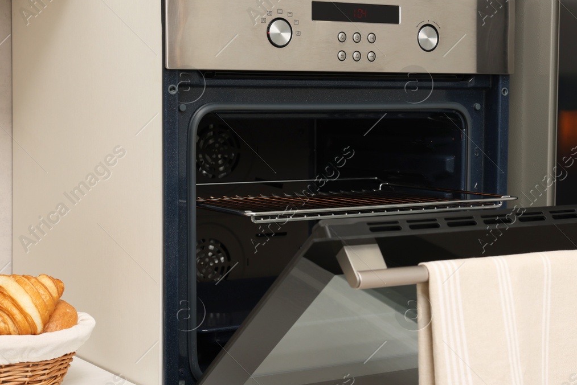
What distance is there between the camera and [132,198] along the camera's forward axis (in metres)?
1.20

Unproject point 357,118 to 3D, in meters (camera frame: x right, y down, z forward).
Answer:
(0.11, -0.12, 1.35)

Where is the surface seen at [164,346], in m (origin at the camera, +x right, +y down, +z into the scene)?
(-0.16, 0.20, 1.14)

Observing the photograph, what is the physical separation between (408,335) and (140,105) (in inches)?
20.6

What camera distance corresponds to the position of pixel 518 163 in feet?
4.67

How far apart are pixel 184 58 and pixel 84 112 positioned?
0.29 meters

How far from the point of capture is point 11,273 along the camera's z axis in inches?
64.8

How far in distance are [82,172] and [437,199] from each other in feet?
1.78

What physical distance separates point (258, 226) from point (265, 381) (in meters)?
0.26

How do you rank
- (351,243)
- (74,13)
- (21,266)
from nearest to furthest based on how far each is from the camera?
(351,243)
(74,13)
(21,266)

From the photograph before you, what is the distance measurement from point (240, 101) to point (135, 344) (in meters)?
0.37

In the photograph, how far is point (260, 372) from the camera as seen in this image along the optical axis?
45.5 inches

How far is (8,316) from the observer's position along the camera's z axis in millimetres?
1130

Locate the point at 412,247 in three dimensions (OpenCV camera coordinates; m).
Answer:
(0.14, 0.06, 0.99)

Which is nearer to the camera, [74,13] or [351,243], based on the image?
[351,243]

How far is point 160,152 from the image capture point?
43.9 inches

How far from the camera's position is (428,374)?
1.05 metres

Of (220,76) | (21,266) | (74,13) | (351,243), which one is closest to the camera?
(351,243)

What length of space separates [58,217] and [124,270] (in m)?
0.25

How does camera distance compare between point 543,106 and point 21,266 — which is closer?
point 543,106

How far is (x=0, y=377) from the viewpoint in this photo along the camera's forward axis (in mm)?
1133

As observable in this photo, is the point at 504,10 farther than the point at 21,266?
No

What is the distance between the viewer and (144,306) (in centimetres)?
118
